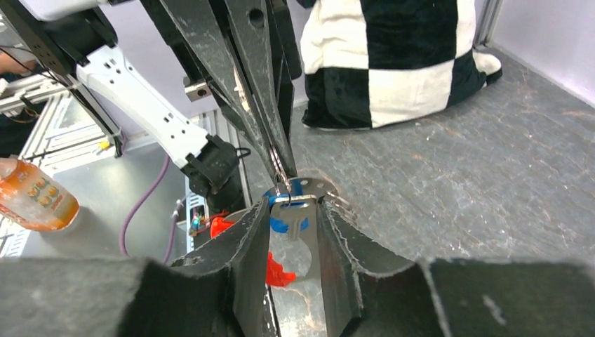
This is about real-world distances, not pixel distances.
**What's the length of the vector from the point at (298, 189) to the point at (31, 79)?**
135.0 centimeters

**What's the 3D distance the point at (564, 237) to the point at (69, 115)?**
120.4 centimeters

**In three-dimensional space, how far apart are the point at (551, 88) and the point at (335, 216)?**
78.2 centimeters

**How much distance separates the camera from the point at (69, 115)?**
90.6 centimeters

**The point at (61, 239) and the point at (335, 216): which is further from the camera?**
the point at (61, 239)

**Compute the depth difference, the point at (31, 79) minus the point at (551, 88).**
41.7 centimeters

